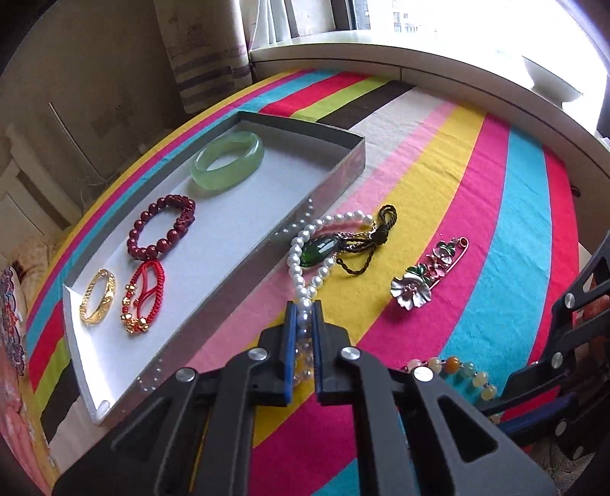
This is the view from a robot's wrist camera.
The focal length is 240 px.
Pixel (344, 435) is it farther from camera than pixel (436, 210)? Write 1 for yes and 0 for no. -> 0
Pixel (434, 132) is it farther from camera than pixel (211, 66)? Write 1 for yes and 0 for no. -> 0
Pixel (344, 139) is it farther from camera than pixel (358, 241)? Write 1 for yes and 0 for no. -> 1
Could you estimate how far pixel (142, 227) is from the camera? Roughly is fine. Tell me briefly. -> Close to 8 inches.
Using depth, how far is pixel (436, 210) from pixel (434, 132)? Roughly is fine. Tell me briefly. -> Looks like 5 inches.
